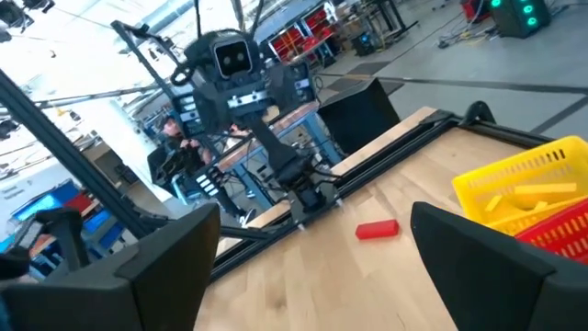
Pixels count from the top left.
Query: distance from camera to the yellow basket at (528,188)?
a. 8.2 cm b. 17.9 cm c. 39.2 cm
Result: c
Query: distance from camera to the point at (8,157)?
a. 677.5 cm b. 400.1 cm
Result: b
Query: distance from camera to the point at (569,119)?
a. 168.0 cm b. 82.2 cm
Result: a
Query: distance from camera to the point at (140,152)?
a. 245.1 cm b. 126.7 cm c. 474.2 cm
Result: c
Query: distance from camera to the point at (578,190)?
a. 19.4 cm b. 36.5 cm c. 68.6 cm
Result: b
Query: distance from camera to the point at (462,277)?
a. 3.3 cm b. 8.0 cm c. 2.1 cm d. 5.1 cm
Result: b
